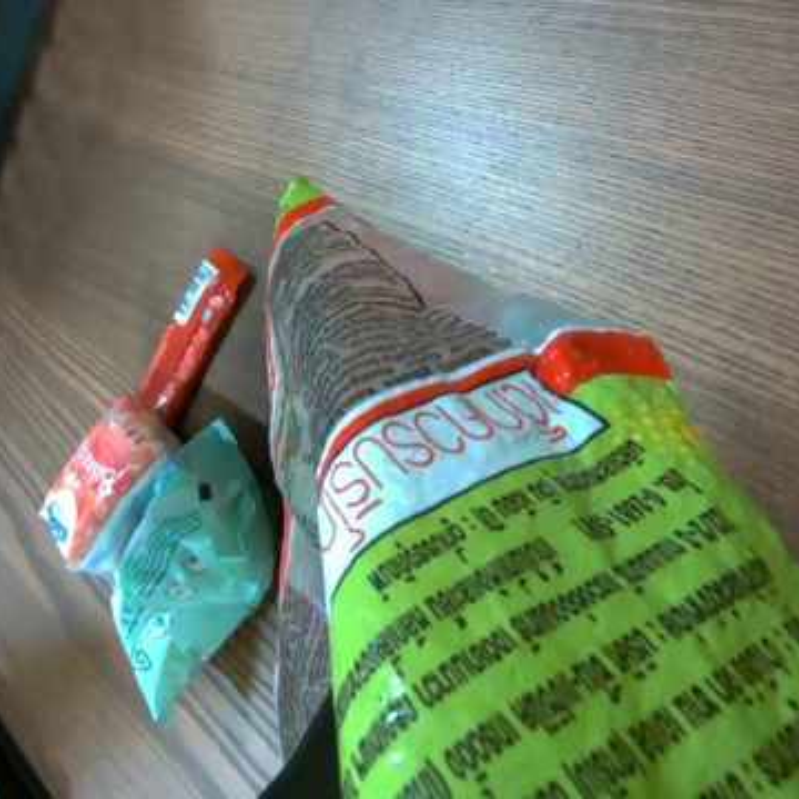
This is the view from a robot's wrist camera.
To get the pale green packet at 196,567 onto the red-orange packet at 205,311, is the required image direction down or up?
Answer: up
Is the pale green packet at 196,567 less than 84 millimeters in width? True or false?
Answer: true
